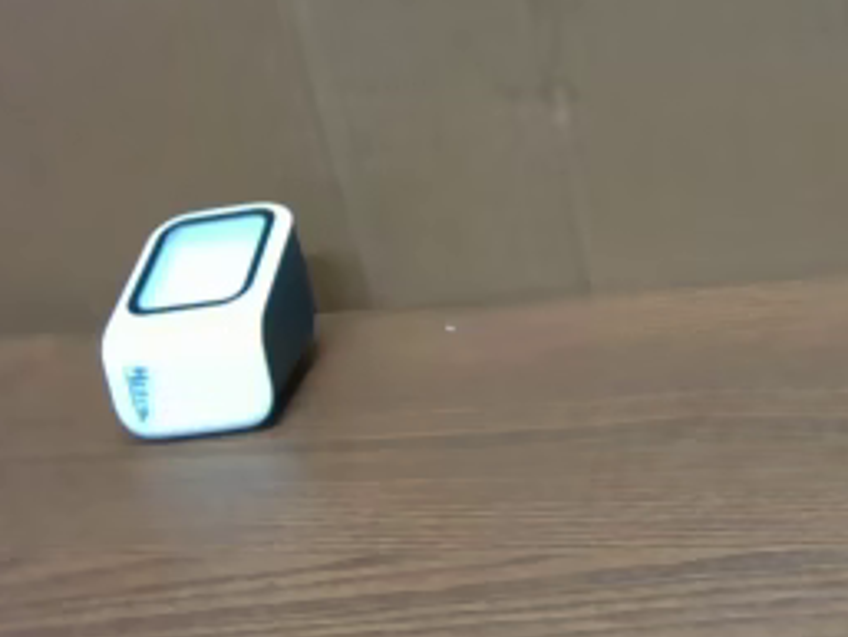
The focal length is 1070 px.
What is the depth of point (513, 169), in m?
0.64
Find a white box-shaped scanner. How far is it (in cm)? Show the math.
Position in the image: (206, 344)
Opposite edges: (106, 332), (316, 309)
Size in pixels = sqrt((316 - 106)**2 + (332 - 309)**2) = 211 px
Real size ~ 11.7 cm
Depth = focal length * real size / size in pixels = 1070 * 11.7 / 211 = 59.3 cm
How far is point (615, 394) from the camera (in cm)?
53.7
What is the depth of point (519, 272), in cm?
66.4
